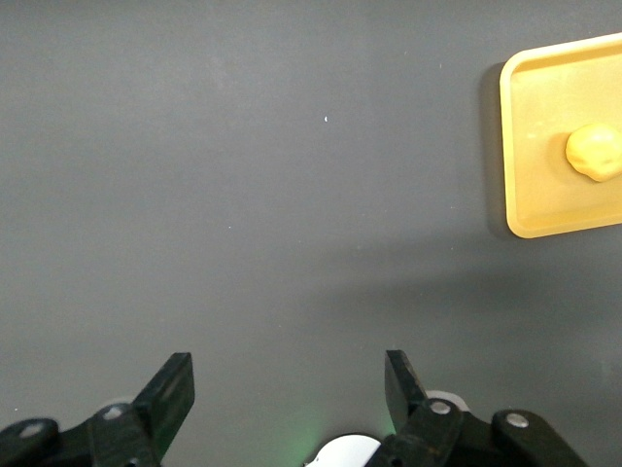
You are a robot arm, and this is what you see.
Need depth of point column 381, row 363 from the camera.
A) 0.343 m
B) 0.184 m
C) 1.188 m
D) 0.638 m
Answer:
D
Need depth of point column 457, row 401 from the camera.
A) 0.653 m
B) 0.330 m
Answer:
A
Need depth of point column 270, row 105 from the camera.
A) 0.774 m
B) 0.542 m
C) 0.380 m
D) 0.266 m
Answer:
B
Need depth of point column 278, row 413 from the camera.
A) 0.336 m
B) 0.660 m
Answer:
B
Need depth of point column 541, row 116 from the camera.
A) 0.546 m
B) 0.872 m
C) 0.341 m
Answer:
A
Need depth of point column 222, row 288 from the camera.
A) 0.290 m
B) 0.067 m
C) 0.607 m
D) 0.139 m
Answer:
C
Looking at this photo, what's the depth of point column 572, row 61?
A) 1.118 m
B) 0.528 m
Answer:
B
